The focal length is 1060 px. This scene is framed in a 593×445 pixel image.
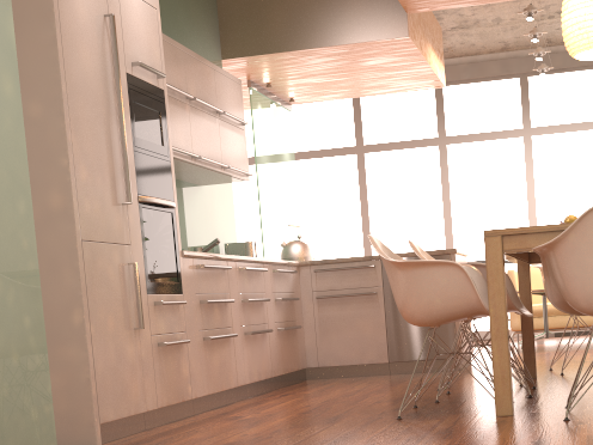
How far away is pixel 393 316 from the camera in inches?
308

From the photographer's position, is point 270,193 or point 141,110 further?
point 270,193

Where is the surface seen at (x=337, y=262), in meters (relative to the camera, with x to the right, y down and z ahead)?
(0.31, 0.30, 7.97)

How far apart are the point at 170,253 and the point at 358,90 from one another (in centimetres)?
527

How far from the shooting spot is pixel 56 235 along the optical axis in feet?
15.5

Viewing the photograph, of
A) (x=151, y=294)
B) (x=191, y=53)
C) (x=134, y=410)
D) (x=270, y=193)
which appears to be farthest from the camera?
(x=270, y=193)

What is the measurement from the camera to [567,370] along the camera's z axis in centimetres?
688

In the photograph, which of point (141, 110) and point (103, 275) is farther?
point (141, 110)

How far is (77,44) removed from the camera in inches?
195

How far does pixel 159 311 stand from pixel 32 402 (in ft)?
9.62

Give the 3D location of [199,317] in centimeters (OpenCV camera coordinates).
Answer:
(-54, 53, 597)

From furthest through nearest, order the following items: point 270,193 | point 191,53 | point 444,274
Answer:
1. point 270,193
2. point 191,53
3. point 444,274

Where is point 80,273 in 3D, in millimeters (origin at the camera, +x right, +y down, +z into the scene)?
(-930, 227, 4692)

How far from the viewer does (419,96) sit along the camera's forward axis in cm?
1309

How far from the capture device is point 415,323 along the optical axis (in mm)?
4850

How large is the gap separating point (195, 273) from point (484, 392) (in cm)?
174

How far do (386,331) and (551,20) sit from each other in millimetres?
5157

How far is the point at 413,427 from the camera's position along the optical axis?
4.35 metres

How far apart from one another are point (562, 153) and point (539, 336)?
3.46 m

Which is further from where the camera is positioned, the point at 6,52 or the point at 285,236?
the point at 285,236

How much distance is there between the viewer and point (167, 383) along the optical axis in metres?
5.44

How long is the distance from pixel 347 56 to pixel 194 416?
439cm

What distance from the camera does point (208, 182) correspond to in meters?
8.12
